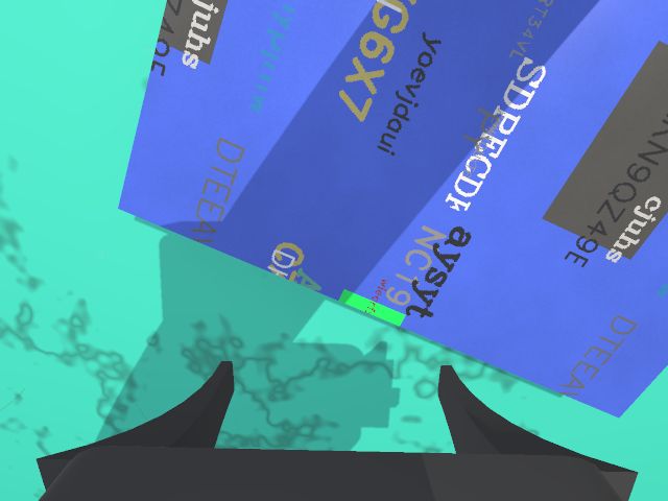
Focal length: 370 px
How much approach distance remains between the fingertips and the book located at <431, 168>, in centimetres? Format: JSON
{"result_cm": 1.9}
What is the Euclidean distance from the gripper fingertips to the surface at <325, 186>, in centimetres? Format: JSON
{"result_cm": 6.5}
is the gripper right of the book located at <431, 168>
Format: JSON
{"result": false}
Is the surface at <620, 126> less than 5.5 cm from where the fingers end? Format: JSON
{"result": false}
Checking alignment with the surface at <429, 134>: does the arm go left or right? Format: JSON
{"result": "right"}
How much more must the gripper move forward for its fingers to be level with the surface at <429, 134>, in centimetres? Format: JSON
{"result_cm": 1.9}
